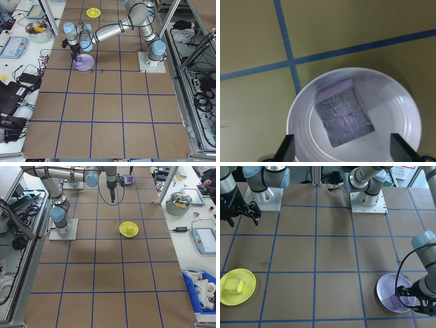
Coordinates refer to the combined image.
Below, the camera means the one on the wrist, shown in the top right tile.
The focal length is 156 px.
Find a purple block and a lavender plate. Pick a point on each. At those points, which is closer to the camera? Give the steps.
Purple block: pixel (343, 118), depth ≈ 18.8 cm
Lavender plate: pixel (402, 111), depth ≈ 23.5 cm
Comparison: 18.8 < 23.5
Closer: purple block
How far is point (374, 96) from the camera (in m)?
0.24
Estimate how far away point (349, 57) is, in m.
0.23
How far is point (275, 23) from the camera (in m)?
0.23
